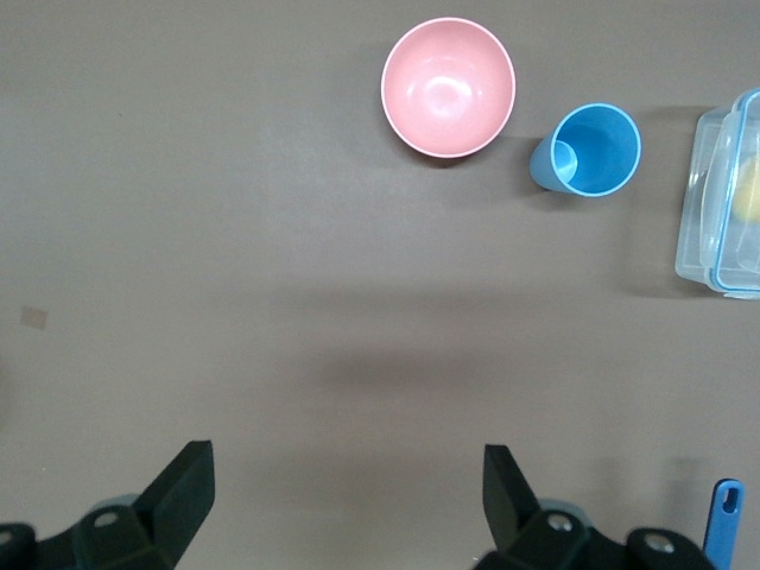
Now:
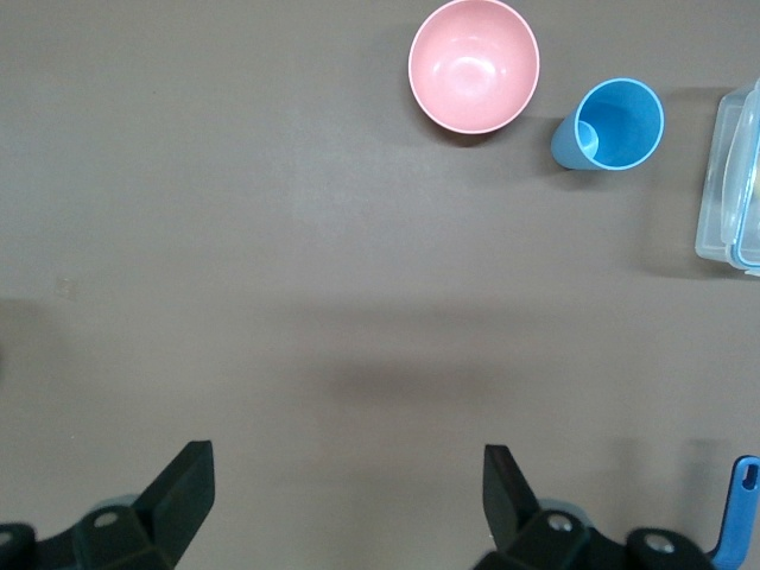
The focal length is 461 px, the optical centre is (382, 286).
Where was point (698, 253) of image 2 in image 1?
[678, 273]
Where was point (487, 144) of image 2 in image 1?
[464, 165]
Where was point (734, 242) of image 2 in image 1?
[713, 266]
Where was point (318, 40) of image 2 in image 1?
[290, 60]
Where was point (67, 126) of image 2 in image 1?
[29, 150]
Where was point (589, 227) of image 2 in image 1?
[569, 248]
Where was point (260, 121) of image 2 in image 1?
[231, 144]
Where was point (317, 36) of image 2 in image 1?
[288, 55]
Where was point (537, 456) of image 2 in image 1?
hidden
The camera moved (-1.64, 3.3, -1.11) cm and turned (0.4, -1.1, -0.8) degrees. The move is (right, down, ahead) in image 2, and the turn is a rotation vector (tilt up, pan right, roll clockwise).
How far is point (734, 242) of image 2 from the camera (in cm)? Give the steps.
Match in image 1: (713, 266)
Lens distortion: small
Without the rotation = (713, 266) rotated by (-0.4, 1.1, 0.8) degrees = (727, 274)
Disparity in y = 274 − 242 = 32 px
Pixels from centre = 274 − 286 = -12 px
Depth = (focal length × move down − pixels from centre × move ahead) / disparity = (461 × 3.3 − (-12) × (-1.11)) / 32 = (1521.3 − 13.32) / 32 = 1507.98 / 32 = 47.1 cm
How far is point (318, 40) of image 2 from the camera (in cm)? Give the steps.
Match in image 1: (290, 60)
Lens distortion: small
Without the rotation = (290, 60) rotated by (-0.4, 1.1, 0.8) degrees = (303, 64)
Disparity in y = 64 − 40 = 24 px
Pixels from centre = 64 − 286 = -222 px
Depth = (focal length × move down − pixels from centre × move ahead) / disparity = (461 × 3.3 − (-222) × (-1.11)) / 24 = (1521.3 − 246.42) / 24 = 1274.88 / 24 = 53.1 cm
